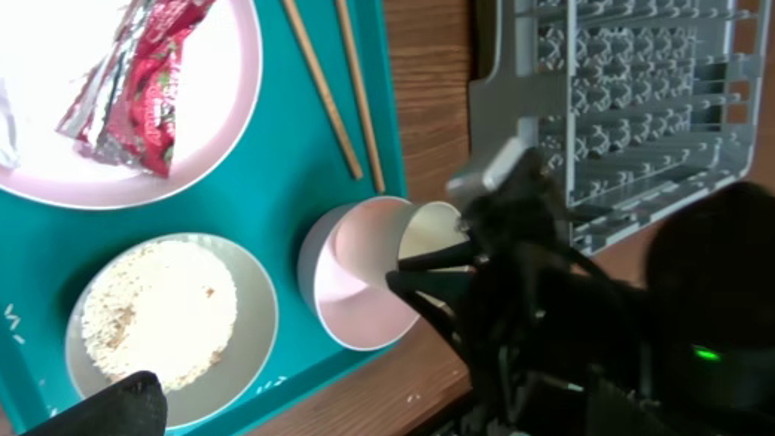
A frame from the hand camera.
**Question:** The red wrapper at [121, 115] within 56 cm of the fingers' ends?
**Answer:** Yes.

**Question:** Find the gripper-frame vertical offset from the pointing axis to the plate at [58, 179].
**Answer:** Down by 2.0 cm.

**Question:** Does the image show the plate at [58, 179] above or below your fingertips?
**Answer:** Above.

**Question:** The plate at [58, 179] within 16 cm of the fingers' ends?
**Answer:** No.

